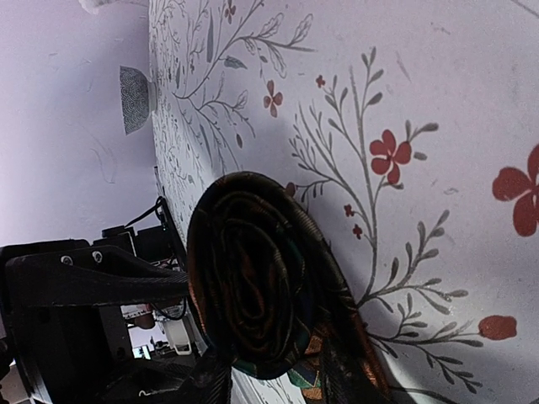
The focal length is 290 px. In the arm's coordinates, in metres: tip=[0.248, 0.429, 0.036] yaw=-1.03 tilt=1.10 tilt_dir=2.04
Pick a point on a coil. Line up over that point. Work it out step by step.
Coil: pixel (253, 277)
Where the gripper would land: (274, 346)
Error right in the picture ≈ -0.017 m
Error up in the picture ≈ 0.020 m
Picture right, in the arm's axes = (cos(yaw), sin(yaw)) = (cos(-1.03), sin(-1.03)) = (0.515, -0.857)
Picture up, in the arm's axes = (-sin(yaw), cos(yaw)) = (0.857, 0.515)
Move = error right · picture right + error up · picture up = -0.017 · (0.515, -0.857) + 0.020 · (0.857, 0.515) = (0.008, 0.025) m
Target = tip + move = (0.248, 0.429) + (0.008, 0.025) = (0.256, 0.454) m
Distance to move = √(0.008² + 0.025²) = 0.026 m
Lined up before moving (within 0.02 m)? 0.026 ≥ 0.02, so no
